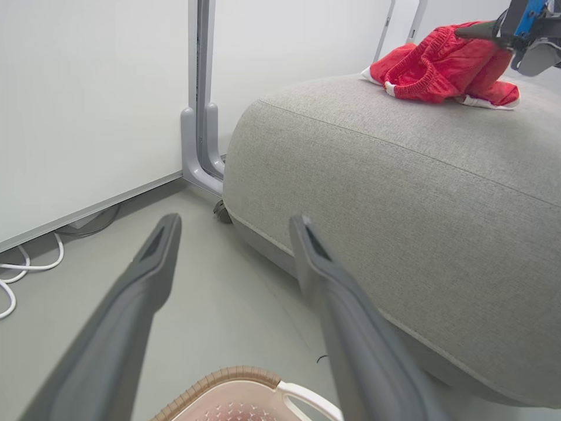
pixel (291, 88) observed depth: 47.3 centimeters
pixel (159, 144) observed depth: 62.8 centimeters
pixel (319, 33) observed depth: 96.8 centimeters
